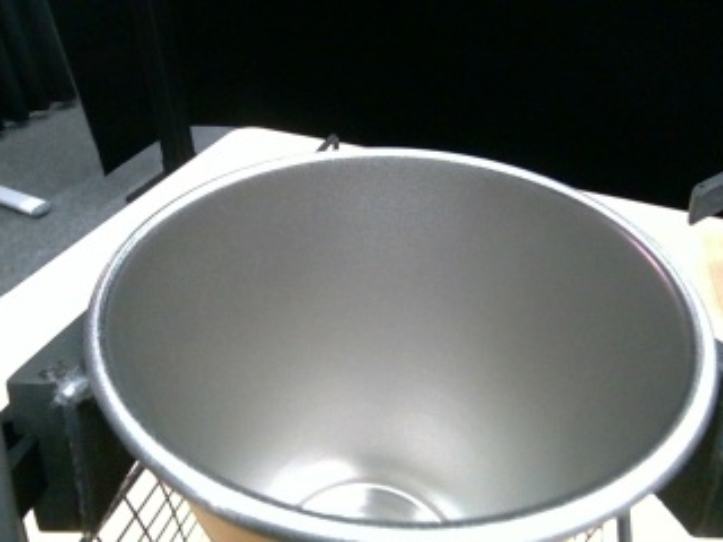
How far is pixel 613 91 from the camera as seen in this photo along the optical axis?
687mm

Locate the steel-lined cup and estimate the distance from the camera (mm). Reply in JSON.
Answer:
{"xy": [403, 348], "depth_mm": 113}

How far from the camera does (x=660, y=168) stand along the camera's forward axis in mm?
697

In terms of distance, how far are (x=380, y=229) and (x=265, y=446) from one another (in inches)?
2.12

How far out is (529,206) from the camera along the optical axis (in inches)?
3.47

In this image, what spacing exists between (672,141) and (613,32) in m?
0.161

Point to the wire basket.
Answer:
(141, 513)

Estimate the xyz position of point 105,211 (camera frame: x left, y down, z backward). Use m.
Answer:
(0.839, -0.196, -1.539)

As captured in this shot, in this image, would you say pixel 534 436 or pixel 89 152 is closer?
pixel 534 436

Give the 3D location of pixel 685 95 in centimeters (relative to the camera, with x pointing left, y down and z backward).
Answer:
(-40.5, -22.0, -64.5)

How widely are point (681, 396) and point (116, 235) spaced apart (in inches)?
15.82

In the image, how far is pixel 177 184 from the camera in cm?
44.6

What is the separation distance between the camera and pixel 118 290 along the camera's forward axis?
0.065 meters

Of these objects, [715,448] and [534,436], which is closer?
[715,448]

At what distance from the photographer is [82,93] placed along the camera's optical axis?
48.60 inches

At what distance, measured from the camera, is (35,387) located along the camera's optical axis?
0.201ft

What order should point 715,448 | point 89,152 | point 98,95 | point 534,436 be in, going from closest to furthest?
point 715,448 < point 534,436 < point 98,95 < point 89,152

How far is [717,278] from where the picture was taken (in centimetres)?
37.4

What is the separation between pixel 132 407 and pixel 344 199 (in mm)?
60
